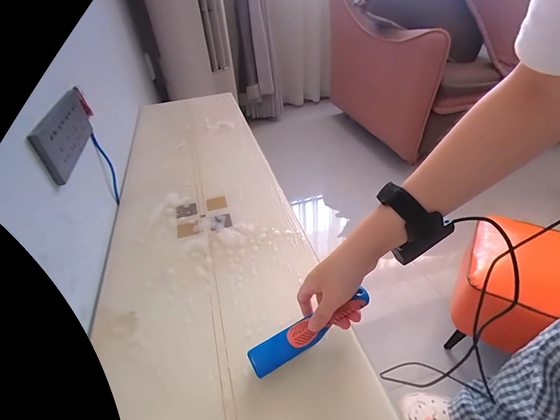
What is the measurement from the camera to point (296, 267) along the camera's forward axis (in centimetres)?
47.8

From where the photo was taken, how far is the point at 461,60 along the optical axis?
138.4 centimetres

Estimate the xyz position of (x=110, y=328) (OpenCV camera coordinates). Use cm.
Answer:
(-22.9, 16.0, 40.9)

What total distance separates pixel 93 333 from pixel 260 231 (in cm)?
28.6

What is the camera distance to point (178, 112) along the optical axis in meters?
1.058

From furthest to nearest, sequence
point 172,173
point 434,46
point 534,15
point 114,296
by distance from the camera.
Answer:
1. point 434,46
2. point 172,173
3. point 114,296
4. point 534,15

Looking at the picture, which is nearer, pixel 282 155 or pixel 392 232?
pixel 392 232

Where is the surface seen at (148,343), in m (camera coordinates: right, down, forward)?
(-0.172, 0.175, 0.395)

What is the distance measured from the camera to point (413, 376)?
779 millimetres

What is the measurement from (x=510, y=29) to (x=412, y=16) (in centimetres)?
39.1

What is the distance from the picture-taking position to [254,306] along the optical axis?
0.430m

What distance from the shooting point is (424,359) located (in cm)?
93.4

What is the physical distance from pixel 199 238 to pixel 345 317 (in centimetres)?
29.6

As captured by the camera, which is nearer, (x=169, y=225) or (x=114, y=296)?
(x=114, y=296)

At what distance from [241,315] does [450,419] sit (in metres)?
0.546

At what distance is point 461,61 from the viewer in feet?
4.572

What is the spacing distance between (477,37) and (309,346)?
1.642m

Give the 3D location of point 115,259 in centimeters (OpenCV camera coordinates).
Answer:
(-27.8, 8.3, 51.3)

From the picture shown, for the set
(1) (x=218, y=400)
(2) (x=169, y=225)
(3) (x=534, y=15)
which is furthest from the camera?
(2) (x=169, y=225)

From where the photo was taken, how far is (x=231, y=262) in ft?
1.621

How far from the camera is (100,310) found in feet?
1.402

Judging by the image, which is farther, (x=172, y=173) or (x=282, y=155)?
(x=282, y=155)

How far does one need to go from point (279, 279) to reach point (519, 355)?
0.484 metres
